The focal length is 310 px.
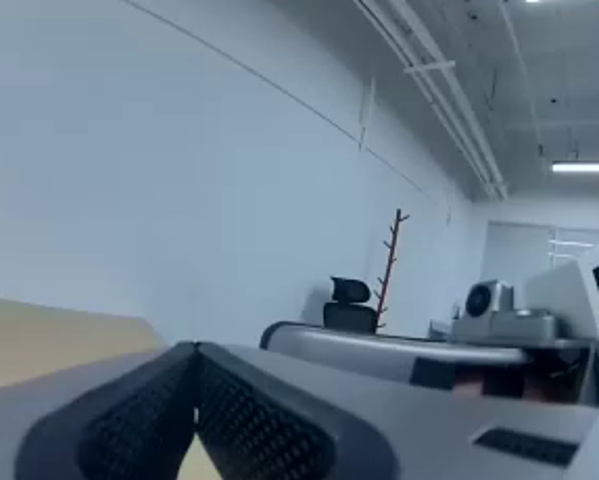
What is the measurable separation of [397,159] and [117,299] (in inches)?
102.01

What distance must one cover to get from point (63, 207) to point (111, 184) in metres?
0.218

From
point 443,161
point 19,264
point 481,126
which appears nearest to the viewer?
point 19,264

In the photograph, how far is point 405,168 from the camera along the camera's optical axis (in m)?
3.088

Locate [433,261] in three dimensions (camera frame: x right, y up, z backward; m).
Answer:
(1.641, -0.287, -4.043)

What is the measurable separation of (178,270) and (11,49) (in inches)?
46.91

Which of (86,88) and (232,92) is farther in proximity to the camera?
(232,92)

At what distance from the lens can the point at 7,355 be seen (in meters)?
0.587

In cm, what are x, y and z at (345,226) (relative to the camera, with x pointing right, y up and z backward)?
(33.6, 9.5, -239.8)

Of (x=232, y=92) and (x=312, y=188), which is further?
(x=312, y=188)

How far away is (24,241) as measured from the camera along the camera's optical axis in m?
0.863

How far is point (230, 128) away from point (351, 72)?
4.175 ft

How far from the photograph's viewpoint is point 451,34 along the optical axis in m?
2.291

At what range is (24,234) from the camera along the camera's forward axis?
2.817 feet

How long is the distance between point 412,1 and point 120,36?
2069mm

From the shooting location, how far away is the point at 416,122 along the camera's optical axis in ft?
10.510

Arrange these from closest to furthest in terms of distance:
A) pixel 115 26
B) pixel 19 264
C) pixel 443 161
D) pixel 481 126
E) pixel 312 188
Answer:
pixel 19 264 < pixel 115 26 < pixel 312 188 < pixel 481 126 < pixel 443 161

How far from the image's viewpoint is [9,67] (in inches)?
27.02

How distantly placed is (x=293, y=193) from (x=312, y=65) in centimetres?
84.3

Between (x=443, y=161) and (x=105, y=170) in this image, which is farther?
(x=443, y=161)

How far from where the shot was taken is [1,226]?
789mm

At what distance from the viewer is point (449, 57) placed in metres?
2.541

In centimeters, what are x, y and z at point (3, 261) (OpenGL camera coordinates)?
(-104.1, -12.6, -81.5)
